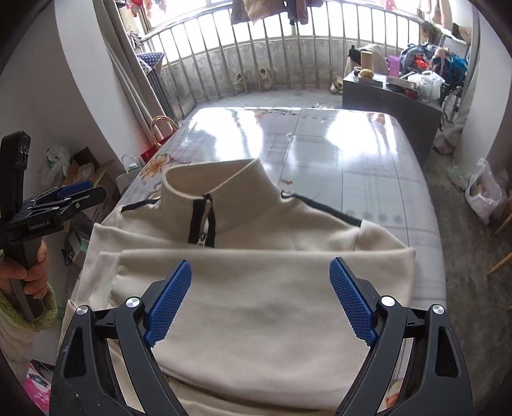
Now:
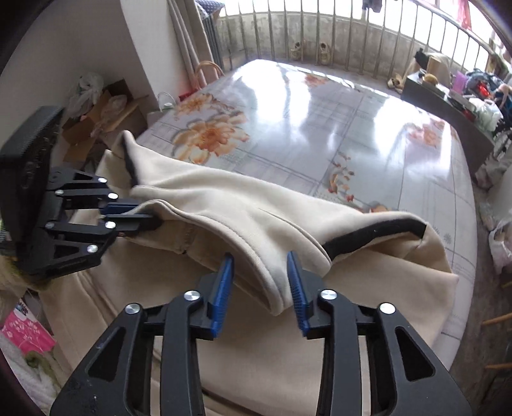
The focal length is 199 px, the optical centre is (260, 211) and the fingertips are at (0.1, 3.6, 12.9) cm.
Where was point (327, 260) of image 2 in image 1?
[280, 267]
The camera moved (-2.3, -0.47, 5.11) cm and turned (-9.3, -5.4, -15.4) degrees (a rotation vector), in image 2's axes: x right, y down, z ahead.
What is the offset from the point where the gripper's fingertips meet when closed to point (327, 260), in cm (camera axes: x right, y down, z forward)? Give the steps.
In image 1: (280, 267)
Lens distortion: too large to triangulate
Depth ≈ 13.5 cm
Right of the camera ≈ 4.9 cm
Down from the camera ≈ 3.5 cm
Offset = (right, down, depth) - fingertips = (4.9, 3.5, 13.5) - (0.1, 3.6, 12.9) = (4.8, -0.1, 0.6) cm
If I closed now, would that point be between the fingertips? maybe
